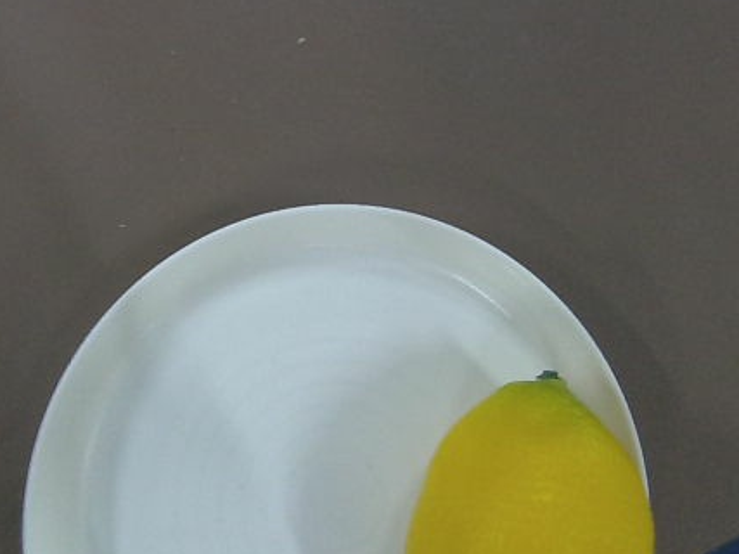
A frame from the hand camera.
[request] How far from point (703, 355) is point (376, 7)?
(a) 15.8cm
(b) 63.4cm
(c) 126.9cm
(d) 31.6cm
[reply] (a)
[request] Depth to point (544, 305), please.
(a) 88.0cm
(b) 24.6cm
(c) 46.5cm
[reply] (b)
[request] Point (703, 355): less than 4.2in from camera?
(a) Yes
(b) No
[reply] (b)
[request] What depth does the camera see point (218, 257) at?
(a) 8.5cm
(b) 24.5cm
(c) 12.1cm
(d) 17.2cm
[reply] (b)
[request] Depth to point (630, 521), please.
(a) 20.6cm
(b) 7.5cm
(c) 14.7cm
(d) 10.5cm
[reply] (a)
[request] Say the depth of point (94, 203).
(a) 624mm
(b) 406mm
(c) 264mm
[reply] (c)
